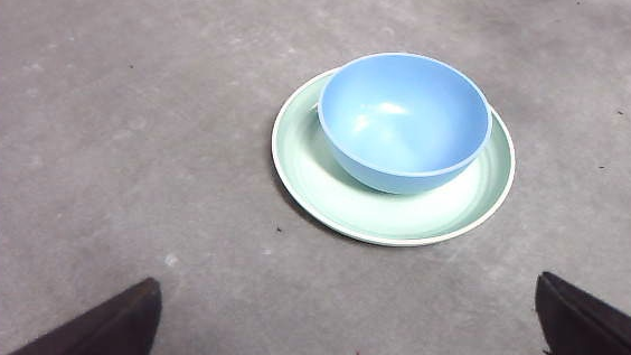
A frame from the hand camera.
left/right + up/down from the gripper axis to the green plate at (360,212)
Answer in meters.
The gripper should go 0.007 m right and 0.101 m down.
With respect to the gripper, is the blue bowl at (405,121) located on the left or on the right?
Right!
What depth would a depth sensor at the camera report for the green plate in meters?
Close to 0.398 m.
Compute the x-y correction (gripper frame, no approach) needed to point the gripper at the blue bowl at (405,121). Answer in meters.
To center the blue bowl at (405,121) on the tool axis, the gripper moves 0.049 m right and 0.051 m down.
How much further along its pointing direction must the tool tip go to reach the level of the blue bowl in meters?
The blue bowl is 0.342 m ahead.
